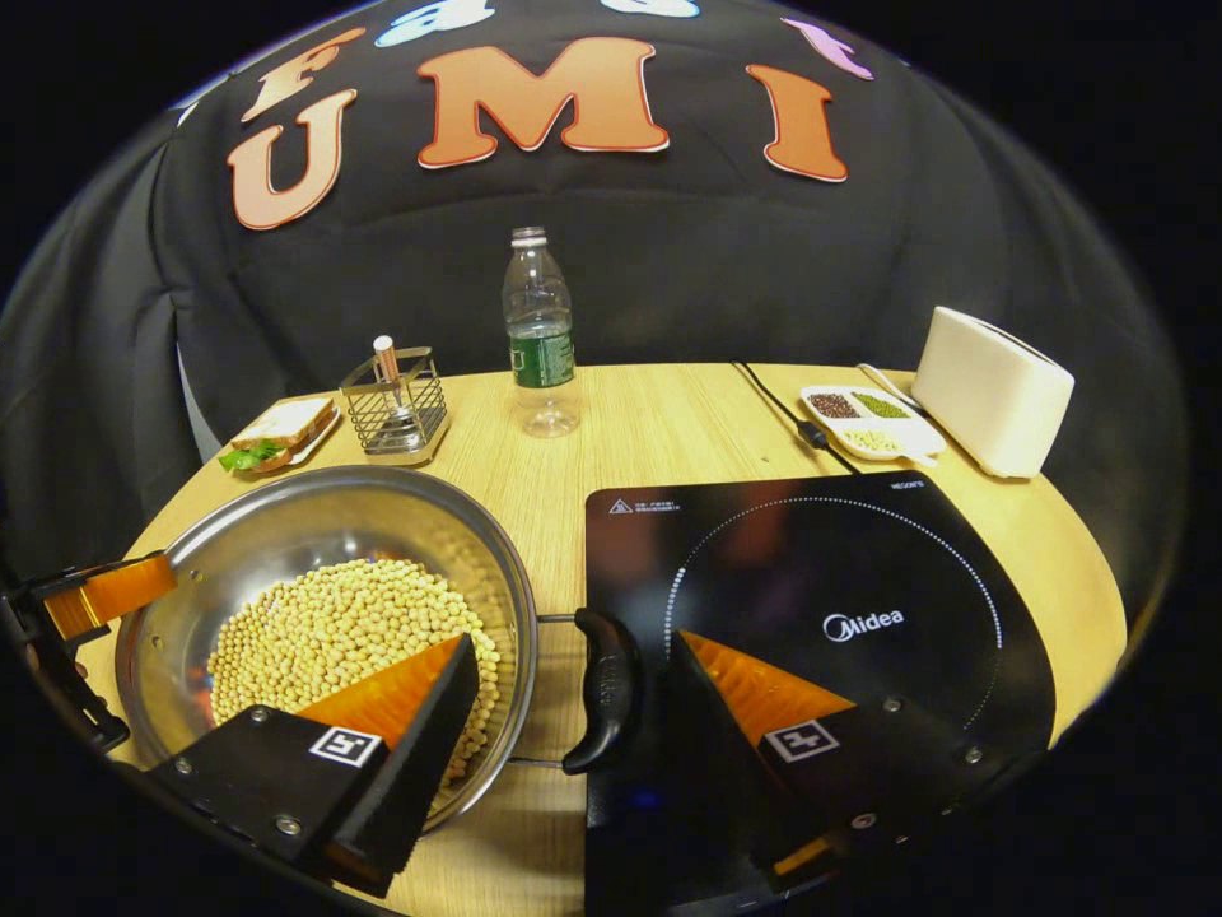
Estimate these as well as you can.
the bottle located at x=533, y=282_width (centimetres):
6.3
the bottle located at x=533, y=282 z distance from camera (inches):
13.5
